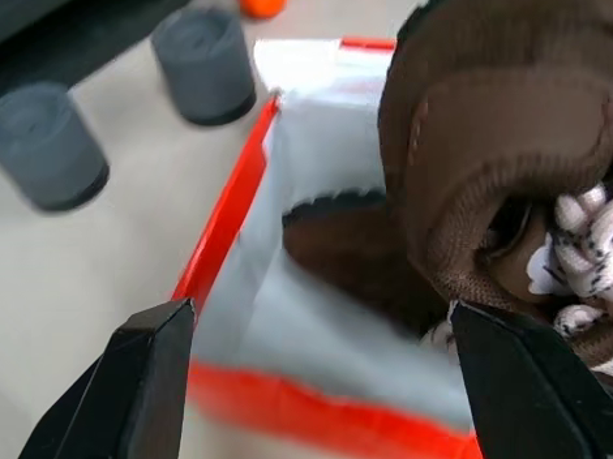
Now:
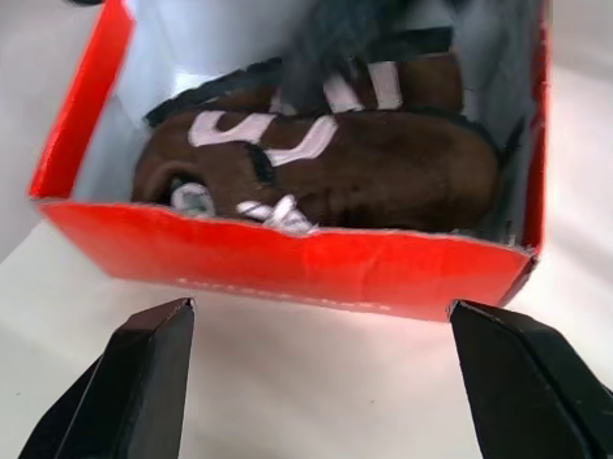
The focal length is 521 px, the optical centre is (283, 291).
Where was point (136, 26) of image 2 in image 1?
[271, 167]
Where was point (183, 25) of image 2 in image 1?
[313, 165]
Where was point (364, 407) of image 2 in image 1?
out of view
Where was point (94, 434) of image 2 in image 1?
on the gripper
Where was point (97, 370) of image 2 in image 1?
on the gripper
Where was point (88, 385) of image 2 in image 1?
on the gripper
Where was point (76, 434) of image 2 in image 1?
on the gripper
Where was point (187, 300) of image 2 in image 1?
on the gripper
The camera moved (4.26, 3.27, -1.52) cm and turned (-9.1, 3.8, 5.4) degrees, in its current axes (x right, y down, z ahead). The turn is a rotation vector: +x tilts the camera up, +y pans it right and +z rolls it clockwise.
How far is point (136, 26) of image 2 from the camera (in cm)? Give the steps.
In image 1: (271, 167)
Lens distortion: small
Corrected for the turn = (271, 167) rotated by (9.1, -3.8, -5.4) degrees = (218, 78)
Shift in x = 218 − 136 = 82 px
Pixels from centre = 218 − 283 = -65 px
Depth = (focal length × move right − pixels from centre × move ahead) ÷ shift = (521 × 4.26 − (-65) × (-1.52)) ÷ 82 = (2219.46 − 98.8) ÷ 82 = 2120.66 ÷ 82 = 25.9 cm
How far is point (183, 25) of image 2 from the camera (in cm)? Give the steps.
In image 1: (313, 165)
Lens distortion: small
Corrected for the turn = (313, 165) rotated by (9.1, -3.8, -5.4) degrees = (262, 73)
Shift in x = 262 − 183 = 79 px
Pixels from centre = 262 − 283 = -21 px
Depth = (focal length × move right − pixels from centre × move ahead) ÷ shift = (521 × 4.26 − (-21) × (-1.52)) ÷ 79 = (2219.46 − 31.92) ÷ 79 = 2187.54 ÷ 79 = 27.7 cm
